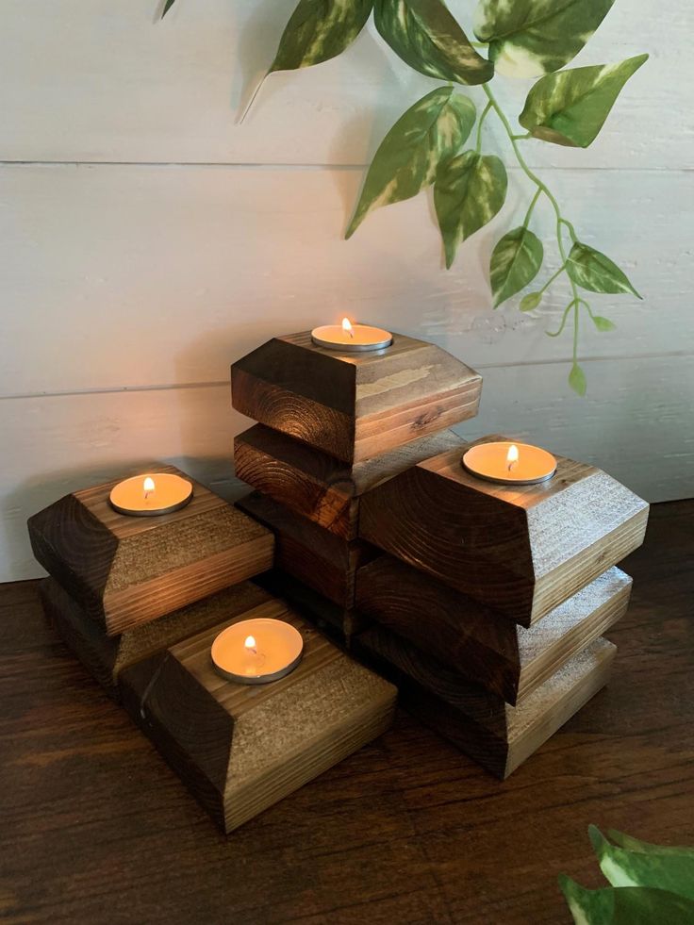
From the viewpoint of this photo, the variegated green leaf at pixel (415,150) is 50.1 centimeters away.
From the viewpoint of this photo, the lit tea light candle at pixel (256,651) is 44.6 centimeters away.
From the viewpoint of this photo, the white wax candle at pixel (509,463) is 45.3 centimeters away.
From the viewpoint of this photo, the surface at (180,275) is 50.5 centimeters away.
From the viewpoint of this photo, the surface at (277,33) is 47.3 centimeters away.
